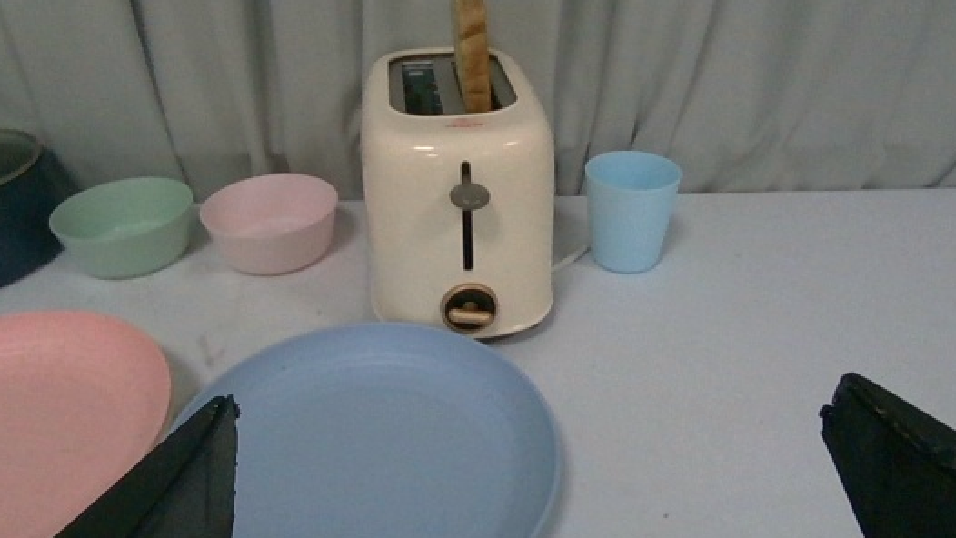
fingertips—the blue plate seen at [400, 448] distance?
The distance separating the blue plate seen at [400, 448] from the fingertips is 36.7 cm.
